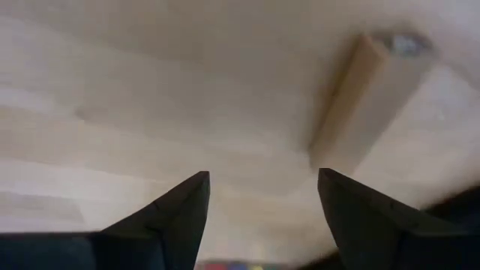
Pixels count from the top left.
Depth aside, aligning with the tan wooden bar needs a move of 4 cm to the right and 4 cm up.
